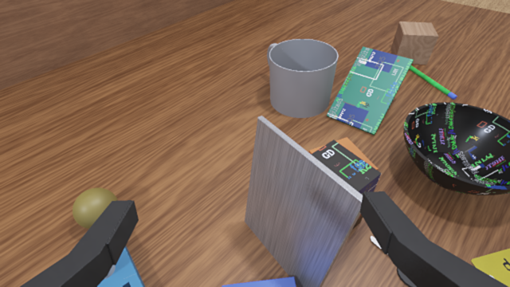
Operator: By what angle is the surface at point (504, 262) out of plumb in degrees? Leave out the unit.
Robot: 90
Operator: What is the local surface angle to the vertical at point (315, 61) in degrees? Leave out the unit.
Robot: 1
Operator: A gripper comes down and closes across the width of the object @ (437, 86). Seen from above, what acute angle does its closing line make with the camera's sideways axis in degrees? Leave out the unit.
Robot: 16
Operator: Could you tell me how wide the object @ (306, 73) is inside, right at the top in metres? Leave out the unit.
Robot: 0.094
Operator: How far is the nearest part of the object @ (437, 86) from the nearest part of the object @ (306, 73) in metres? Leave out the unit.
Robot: 0.169
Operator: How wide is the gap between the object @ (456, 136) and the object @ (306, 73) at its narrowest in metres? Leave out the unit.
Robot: 0.111
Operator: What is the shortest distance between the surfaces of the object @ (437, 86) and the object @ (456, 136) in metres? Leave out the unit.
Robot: 0.101
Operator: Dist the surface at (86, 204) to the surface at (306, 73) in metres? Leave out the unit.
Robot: 0.293
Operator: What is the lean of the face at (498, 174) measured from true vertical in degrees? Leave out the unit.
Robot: 41
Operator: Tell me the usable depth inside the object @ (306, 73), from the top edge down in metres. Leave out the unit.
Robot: 0.076
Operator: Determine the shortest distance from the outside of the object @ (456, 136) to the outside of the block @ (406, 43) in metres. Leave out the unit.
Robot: 0.190
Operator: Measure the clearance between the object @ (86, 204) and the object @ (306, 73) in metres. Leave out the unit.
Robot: 0.249
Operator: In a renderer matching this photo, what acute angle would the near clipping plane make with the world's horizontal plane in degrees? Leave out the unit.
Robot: 45
